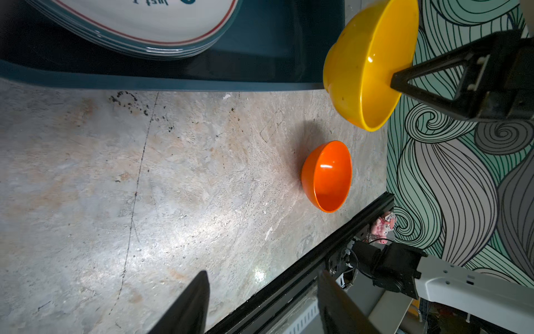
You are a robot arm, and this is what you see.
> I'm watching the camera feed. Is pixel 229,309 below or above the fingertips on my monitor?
Below.
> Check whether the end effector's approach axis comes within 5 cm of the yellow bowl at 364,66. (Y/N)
N.
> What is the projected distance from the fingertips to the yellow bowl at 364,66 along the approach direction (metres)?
0.109 m.
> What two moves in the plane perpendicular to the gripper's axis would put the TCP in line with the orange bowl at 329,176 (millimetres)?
Right by 131 mm, then down by 79 mm.
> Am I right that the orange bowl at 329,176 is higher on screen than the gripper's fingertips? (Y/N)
Y.
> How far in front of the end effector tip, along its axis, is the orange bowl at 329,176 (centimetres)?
25.1 cm.
